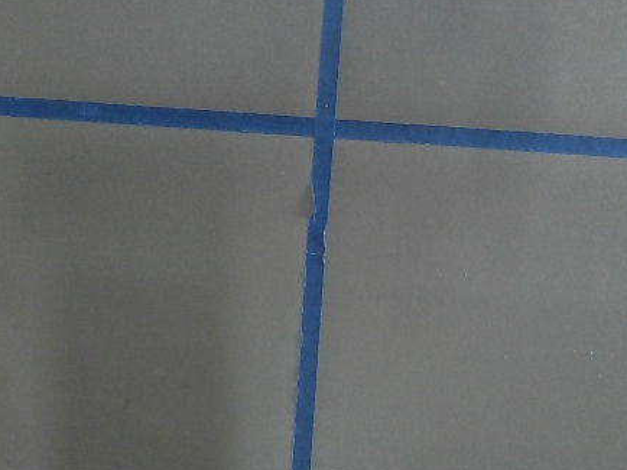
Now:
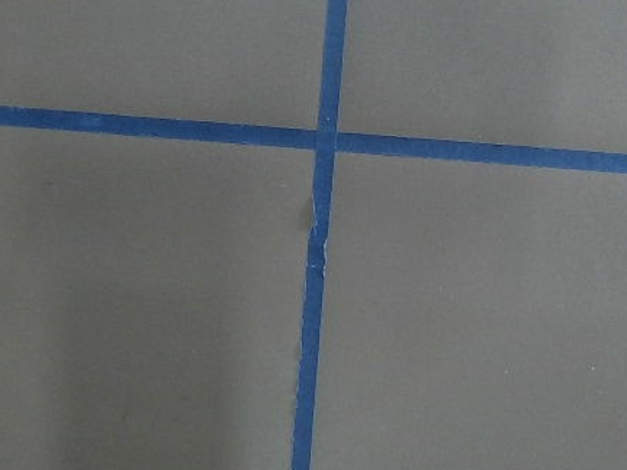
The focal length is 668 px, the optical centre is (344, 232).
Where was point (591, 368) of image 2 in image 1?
[590, 352]
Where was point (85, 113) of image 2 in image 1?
[83, 103]
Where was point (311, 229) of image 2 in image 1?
[310, 216]
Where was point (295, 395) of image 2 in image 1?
[296, 382]
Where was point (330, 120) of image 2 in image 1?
[328, 107]
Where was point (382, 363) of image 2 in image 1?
[382, 349]
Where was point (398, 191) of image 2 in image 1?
[396, 178]
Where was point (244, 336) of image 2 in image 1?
[245, 323]
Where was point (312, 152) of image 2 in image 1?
[311, 139]
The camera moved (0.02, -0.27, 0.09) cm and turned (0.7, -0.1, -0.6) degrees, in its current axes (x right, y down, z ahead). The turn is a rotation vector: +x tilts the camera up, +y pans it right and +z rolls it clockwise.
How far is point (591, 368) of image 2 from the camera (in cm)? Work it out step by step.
Same point in image 1: (590, 352)
Lens distortion: small
Corrected for the turn = (590, 352) rotated by (-0.7, 0.1, 0.6) degrees = (591, 363)
Disparity in y = 363 - 368 = -5 px, too small to triangulate
Depth by eye ≈ 35.3 cm
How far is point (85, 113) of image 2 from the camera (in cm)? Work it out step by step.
Same point in image 1: (83, 103)
Lens distortion: small
Corrected for the turn = (83, 103) rotated by (-0.7, 0.1, 0.6) degrees = (86, 109)
Disparity in y = 109 - 113 = -4 px, too small to triangulate
Depth by eye ≈ 34.4 cm
